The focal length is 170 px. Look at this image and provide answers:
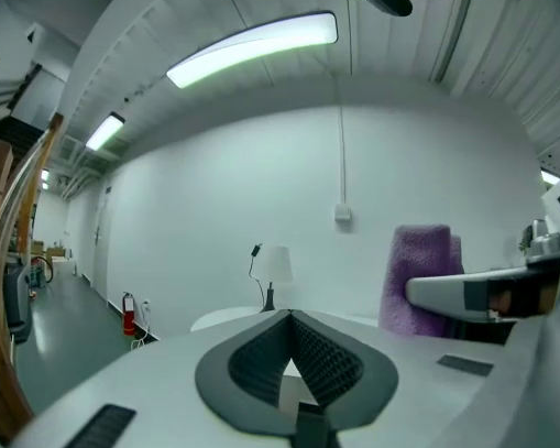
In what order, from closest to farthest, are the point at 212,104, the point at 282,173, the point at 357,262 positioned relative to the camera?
the point at 357,262, the point at 282,173, the point at 212,104

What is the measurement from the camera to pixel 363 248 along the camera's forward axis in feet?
2.786

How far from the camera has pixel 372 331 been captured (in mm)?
72

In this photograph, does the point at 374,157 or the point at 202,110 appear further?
the point at 202,110

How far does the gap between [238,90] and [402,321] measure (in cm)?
205.5

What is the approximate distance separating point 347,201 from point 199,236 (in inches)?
42.09

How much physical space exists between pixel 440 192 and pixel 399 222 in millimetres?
353

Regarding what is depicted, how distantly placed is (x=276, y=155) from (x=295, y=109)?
1.486ft

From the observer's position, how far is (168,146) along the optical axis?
1.629 meters

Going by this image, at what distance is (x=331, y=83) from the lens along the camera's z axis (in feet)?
3.728

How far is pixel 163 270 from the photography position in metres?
1.297

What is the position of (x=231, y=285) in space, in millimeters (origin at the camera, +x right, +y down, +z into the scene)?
(-326, 409, 1055)

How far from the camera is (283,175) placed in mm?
1086

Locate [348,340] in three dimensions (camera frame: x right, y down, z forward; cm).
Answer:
(3.2, 5.7, 6.6)

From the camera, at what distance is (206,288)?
1.114 m

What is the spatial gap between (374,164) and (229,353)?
112.8 centimetres

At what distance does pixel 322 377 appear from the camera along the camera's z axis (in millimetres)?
69

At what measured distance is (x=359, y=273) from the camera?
831mm

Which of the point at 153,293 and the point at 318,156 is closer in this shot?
the point at 318,156

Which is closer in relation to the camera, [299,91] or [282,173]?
[282,173]

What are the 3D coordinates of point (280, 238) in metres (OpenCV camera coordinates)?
(-0.001, 0.087, 1.011)

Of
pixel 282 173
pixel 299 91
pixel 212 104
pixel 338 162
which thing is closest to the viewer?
pixel 338 162

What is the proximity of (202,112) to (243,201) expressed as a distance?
1.285 metres
